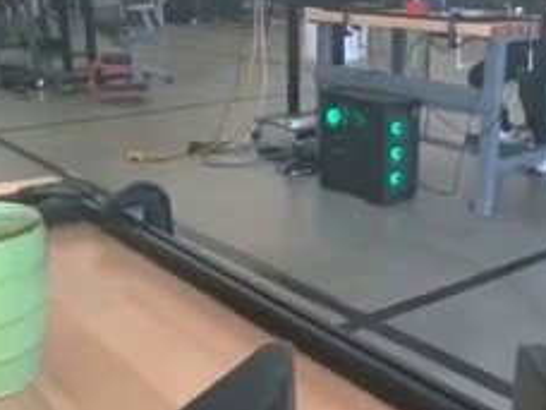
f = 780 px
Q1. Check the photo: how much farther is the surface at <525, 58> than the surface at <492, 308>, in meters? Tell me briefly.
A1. By about 1.27 m.

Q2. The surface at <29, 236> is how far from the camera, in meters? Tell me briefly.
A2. 0.46 m or so.

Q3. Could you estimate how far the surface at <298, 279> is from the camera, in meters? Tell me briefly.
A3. The depth is 2.92 m.

